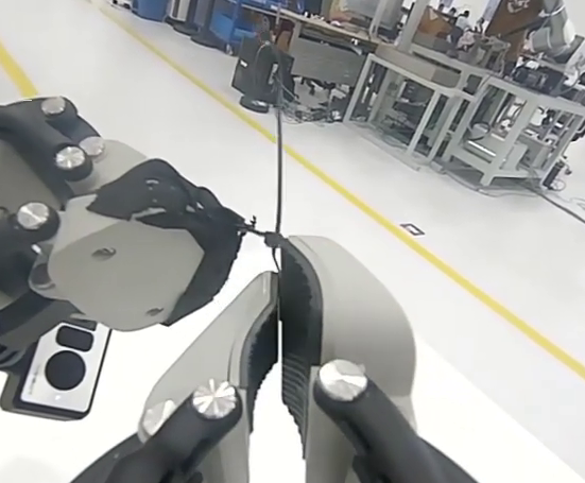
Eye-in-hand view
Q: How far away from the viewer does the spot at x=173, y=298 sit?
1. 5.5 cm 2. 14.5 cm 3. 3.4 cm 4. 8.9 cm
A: 2. 14.5 cm
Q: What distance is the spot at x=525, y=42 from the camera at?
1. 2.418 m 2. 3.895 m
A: 2. 3.895 m
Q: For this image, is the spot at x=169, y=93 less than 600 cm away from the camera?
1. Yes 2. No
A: 1. Yes
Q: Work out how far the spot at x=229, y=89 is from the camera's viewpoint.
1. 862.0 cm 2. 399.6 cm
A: 2. 399.6 cm
